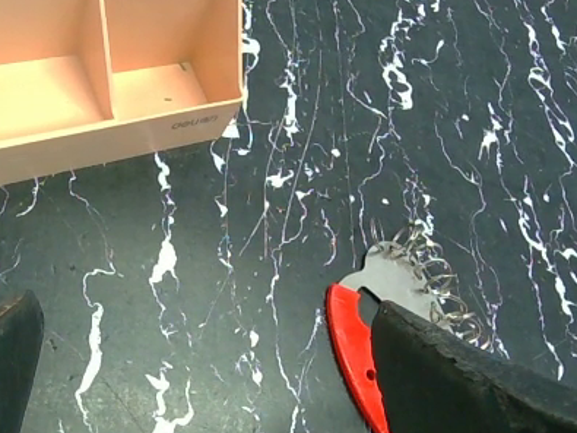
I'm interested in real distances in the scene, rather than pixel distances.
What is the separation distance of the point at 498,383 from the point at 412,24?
469mm

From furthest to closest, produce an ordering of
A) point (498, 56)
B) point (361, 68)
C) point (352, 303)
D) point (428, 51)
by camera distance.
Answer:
point (498, 56) → point (428, 51) → point (361, 68) → point (352, 303)

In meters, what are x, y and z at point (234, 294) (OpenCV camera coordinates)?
(-0.032, 0.046, 0.337)

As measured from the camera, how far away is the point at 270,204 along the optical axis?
0.375 meters

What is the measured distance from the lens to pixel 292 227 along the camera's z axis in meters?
0.374

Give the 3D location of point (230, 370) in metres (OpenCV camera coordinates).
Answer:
(-0.033, 0.086, 0.316)

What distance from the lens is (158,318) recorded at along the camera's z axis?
311 mm

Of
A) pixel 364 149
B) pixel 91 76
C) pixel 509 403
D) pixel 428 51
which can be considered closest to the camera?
pixel 509 403

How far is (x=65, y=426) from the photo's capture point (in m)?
0.268

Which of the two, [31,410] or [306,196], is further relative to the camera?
[306,196]

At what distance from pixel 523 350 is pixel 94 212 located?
30.1 cm

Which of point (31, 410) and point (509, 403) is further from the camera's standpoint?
point (31, 410)

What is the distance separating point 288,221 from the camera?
1.230 feet

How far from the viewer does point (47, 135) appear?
0.286m

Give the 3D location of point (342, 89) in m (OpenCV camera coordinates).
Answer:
(0.040, -0.095, 0.445)

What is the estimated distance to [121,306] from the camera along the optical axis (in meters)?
0.305

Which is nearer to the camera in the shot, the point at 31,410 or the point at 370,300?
the point at 31,410

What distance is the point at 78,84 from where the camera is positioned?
319mm

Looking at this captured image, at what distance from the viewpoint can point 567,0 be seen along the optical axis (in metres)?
0.630

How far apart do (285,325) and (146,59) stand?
191 mm

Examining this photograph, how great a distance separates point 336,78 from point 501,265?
0.601 ft

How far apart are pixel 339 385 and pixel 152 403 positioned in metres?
0.113

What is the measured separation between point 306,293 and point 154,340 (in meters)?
0.101
